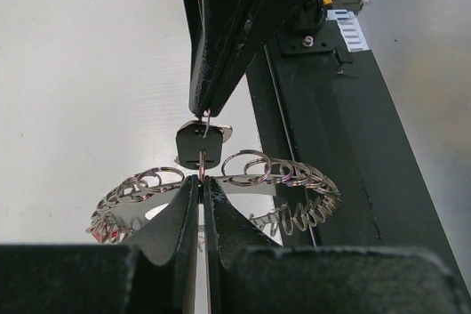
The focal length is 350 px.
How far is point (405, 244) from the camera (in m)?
0.343
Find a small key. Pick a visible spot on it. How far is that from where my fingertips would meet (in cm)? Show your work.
Where the fingertips would meet: pixel (200, 184), depth ~ 14.9 cm
Small key: pixel (191, 140), depth ~ 16.2 cm
Ahead = object depth - fingertip depth = 16.2 - 14.9 = 1.3 cm
Right of the fingertips ~ -0.4 cm
Down from the fingertips ~ -1.9 cm
Total distance = sqrt(ahead**2 + right**2 + down**2) = sqrt(1.3**2 + (-0.4)**2 + (-1.9)**2) = 2.3 cm
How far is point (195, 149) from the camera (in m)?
0.164
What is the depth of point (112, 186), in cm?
35.6
